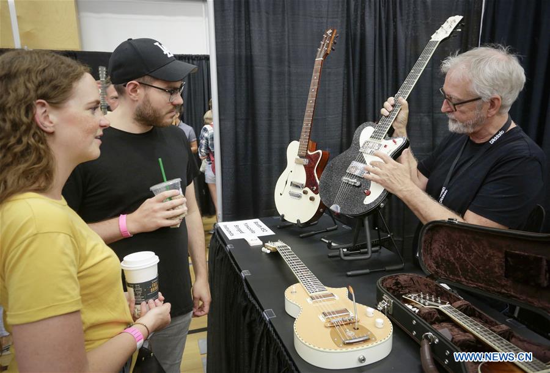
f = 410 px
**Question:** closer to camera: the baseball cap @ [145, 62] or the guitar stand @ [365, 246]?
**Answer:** baseball cap

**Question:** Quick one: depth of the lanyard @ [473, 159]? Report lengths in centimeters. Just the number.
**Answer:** 134.4

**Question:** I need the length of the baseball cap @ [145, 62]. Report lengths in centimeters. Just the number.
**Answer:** 25.1

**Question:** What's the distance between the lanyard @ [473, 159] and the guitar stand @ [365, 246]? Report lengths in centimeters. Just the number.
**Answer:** 46.3

